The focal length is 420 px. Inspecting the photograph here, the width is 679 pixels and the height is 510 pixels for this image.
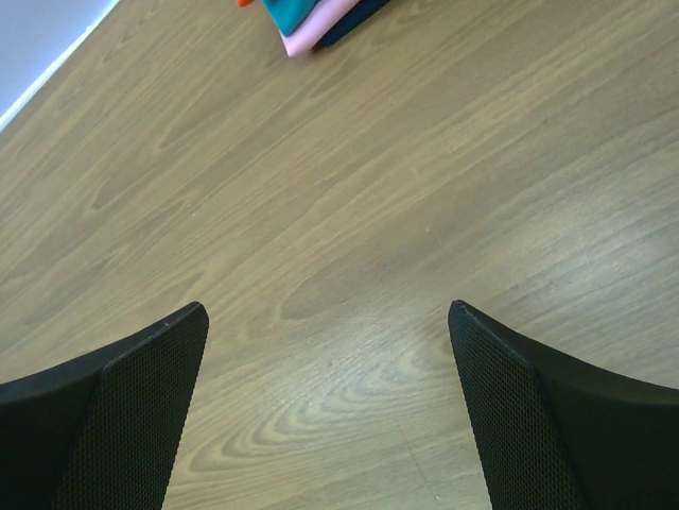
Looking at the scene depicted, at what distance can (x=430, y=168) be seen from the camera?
0.858ft

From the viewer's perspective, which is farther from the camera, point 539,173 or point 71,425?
point 539,173

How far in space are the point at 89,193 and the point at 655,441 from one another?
506 millimetres

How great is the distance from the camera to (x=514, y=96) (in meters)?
0.244

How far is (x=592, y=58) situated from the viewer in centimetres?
22.7

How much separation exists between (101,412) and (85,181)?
44.6 centimetres

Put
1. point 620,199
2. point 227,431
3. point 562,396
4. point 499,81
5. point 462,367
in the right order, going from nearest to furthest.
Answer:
point 562,396 → point 462,367 → point 620,199 → point 499,81 → point 227,431

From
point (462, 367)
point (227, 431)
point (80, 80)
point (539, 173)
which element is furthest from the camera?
point (80, 80)

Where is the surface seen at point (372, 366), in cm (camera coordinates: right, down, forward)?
(1.9, 6.7, 25.6)

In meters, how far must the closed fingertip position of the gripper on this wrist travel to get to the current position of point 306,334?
0.138

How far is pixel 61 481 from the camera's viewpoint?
73mm

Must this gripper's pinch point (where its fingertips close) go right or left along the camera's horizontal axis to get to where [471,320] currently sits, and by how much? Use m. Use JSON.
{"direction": "right", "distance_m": 0.045}

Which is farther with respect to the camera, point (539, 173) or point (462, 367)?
point (539, 173)

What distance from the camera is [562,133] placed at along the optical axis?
0.747 feet

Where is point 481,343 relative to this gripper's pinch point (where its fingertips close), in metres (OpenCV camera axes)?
(0.045, 0.004, -0.034)

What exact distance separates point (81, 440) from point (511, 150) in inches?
9.39

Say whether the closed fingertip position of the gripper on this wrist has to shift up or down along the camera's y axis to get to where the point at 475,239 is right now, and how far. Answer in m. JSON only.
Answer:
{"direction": "up", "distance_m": 0.030}

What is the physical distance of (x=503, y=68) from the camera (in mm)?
250

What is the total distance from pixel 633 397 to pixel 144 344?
0.341ft

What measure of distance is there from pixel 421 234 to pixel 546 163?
3.13 inches

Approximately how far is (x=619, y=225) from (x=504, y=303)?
0.068 m

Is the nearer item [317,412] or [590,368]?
[590,368]

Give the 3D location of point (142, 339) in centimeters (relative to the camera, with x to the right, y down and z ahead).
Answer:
(-5.3, 2.2, 10.9)

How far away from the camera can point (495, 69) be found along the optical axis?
0.252m

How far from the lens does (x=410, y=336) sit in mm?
248

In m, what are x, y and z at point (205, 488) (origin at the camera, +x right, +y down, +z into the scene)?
(-0.100, 0.167, 0.299)

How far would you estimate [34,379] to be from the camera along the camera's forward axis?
3.27 inches
